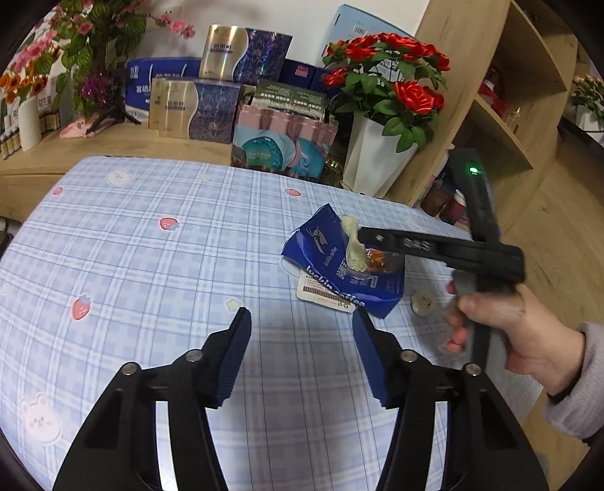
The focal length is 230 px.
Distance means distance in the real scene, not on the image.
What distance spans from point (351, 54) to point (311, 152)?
8.96 inches

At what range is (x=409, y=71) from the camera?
28.6 centimetres

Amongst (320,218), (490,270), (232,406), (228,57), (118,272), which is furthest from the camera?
(228,57)

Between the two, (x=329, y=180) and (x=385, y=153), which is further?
(x=329, y=180)

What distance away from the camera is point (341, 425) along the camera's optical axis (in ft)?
0.551

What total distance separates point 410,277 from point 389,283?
117 mm

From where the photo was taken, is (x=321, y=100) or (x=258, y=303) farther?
(x=321, y=100)

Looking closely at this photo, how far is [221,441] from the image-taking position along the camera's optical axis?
131mm

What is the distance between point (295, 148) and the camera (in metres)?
0.429

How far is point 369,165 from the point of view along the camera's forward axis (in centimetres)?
49.1

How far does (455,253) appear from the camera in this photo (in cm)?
14.8

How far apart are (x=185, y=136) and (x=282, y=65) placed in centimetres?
31.7

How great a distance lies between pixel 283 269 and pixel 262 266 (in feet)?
0.088

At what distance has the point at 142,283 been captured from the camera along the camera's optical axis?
20.4cm

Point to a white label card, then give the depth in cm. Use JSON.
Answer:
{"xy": [325, 292], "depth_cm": 25.5}

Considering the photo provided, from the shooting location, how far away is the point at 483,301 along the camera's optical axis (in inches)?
5.66

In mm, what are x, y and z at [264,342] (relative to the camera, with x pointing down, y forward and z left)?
(87, 209, 35)

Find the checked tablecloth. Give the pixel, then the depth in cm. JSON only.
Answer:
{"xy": [151, 264], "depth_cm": 22.3}

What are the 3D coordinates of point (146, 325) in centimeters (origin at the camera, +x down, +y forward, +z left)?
(7.1, 17.7, 14.6)
